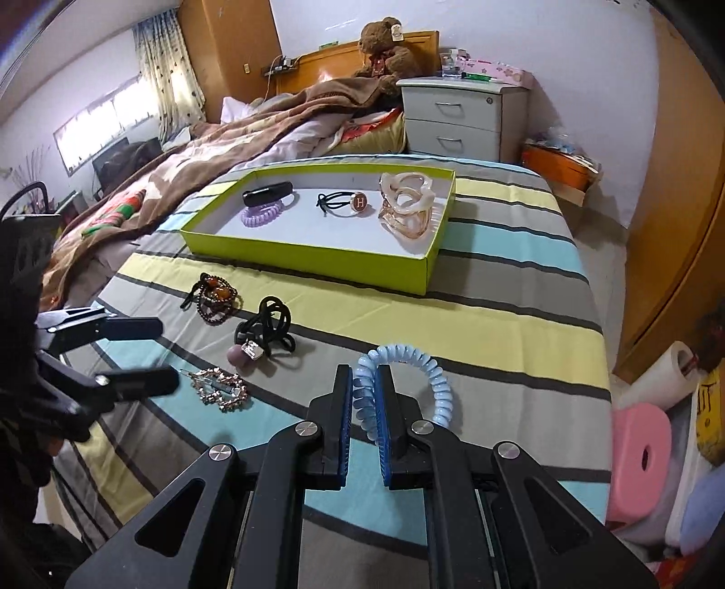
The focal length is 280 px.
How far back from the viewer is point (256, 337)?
0.582 ft

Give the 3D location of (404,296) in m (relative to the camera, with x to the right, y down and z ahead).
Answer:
(0.030, -0.005, 0.194)

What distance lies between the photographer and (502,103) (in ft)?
2.092

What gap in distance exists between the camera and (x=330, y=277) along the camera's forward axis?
218mm

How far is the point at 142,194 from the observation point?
2.364ft

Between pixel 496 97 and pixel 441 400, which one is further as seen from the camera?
pixel 496 97

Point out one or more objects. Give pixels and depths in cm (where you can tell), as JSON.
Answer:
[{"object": "striped table", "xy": [498, 326], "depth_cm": 16.5}, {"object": "green tray", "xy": [313, 258], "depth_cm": 20.4}, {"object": "pink stool", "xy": [639, 458]}, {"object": "paper roll", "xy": [656, 380]}, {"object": "light blue coil hair tie", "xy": [431, 380]}, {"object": "brown blanket", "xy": [217, 150], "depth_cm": 93.9}]

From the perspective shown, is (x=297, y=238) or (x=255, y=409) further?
(x=297, y=238)

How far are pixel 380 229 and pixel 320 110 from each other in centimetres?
84.7

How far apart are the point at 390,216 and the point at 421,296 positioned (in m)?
0.080

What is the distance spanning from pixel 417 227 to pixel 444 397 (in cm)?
13.7

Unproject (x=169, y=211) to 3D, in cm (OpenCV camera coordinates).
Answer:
(-49.4, -23.8, 56.8)

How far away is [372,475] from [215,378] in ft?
0.403

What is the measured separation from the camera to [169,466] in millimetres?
127

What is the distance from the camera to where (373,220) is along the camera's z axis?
0.260m

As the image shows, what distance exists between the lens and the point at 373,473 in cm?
12.1

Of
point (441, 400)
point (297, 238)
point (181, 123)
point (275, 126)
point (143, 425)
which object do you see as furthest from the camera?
point (181, 123)

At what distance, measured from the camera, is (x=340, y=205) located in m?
0.289
